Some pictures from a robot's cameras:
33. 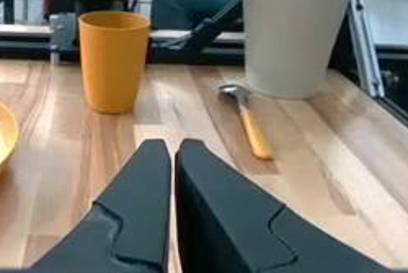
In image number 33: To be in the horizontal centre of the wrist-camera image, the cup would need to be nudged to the right.
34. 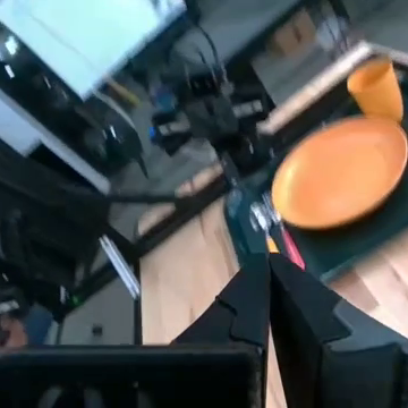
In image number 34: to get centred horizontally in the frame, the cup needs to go left.
